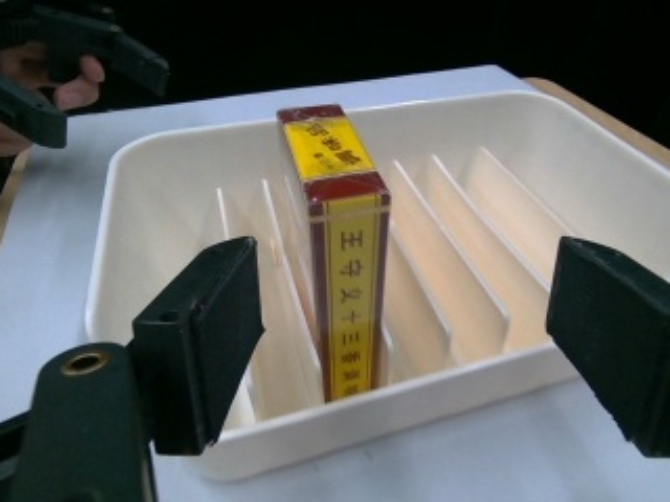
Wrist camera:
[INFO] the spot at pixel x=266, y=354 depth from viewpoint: 8.8 in.
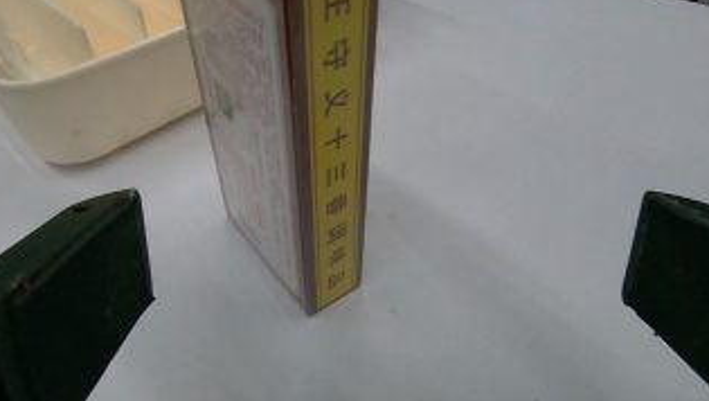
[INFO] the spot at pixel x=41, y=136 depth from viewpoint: 7.8 in.
